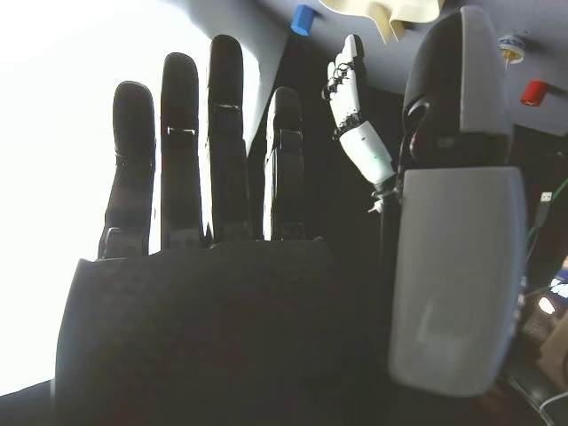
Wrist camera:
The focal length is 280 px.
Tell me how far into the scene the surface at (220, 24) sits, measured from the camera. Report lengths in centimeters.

55.5 cm

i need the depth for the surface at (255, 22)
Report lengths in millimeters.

601 mm

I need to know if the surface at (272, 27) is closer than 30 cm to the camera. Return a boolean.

False

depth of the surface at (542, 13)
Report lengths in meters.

0.306 m

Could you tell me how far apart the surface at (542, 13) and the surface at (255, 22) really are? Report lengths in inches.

20.2 in

